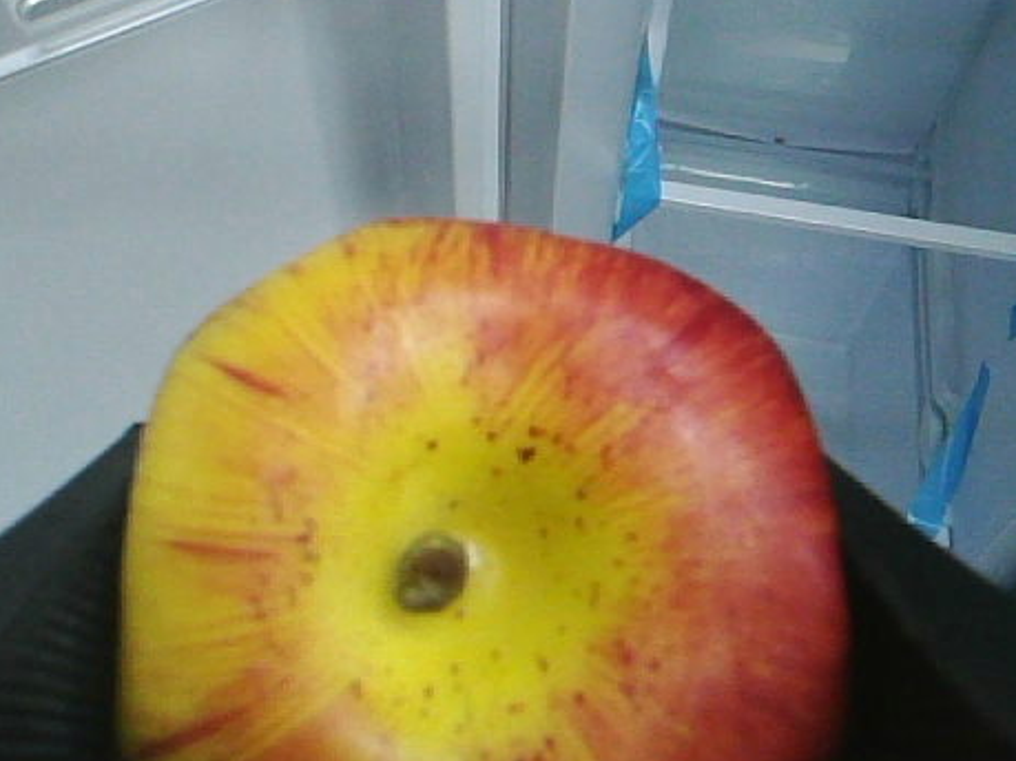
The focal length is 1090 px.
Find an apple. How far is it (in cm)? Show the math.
Position in the image: (483, 529)
Edges: (131, 509), (833, 509)
Apparent size = 833 − 131 = 702 px
Physical size ≈ 5.9 cm
Depth = focal length × physical size / apparent size = 1090 × 5.9 / 702 = 9.2 cm
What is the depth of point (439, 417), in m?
0.092
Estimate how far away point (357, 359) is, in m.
0.093
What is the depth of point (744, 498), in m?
0.090
